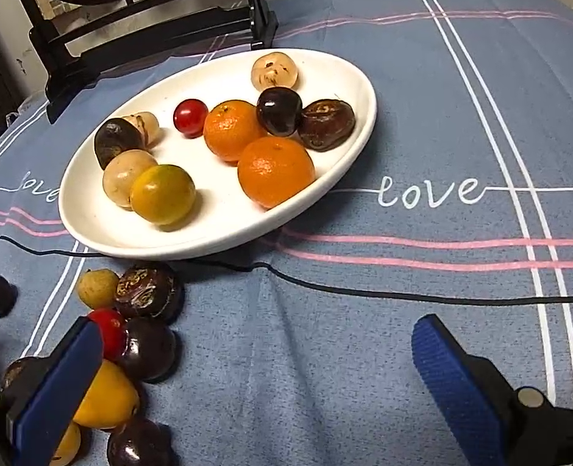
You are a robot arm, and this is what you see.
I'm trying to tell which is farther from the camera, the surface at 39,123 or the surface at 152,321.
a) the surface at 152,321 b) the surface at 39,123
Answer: b)
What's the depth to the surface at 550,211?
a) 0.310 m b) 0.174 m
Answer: b)
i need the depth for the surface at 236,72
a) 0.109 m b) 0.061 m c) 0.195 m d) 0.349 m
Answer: d)
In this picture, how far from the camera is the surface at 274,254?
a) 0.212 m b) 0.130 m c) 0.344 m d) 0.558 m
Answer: a)
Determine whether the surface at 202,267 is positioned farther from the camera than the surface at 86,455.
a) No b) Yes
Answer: b)
